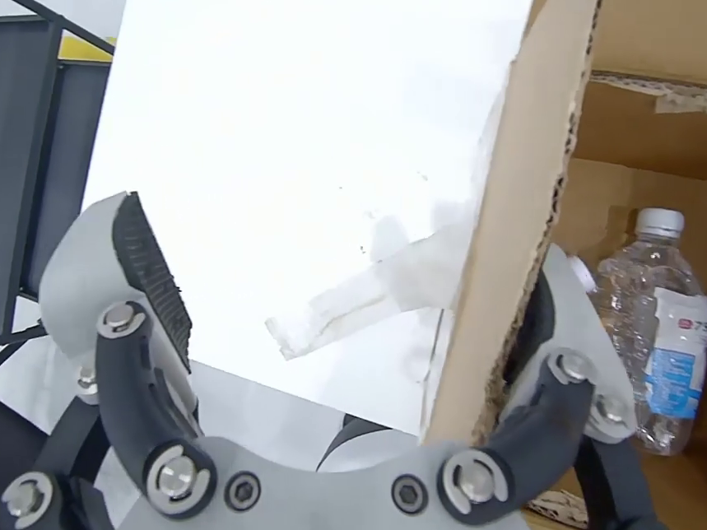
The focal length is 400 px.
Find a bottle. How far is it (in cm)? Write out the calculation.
Pixel: (653, 307)
Opposite edges: (632, 242), (690, 432)
Span in pixels = √((690 - 632)² + (432 - 242)²) = 199 px
True span ≈ 14.4 cm
Depth = focal length · true span / span in pixels = 400 · 14.4 / 199 = 28.9 cm
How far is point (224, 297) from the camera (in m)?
0.423
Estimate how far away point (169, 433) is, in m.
0.067
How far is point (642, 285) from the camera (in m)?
0.283
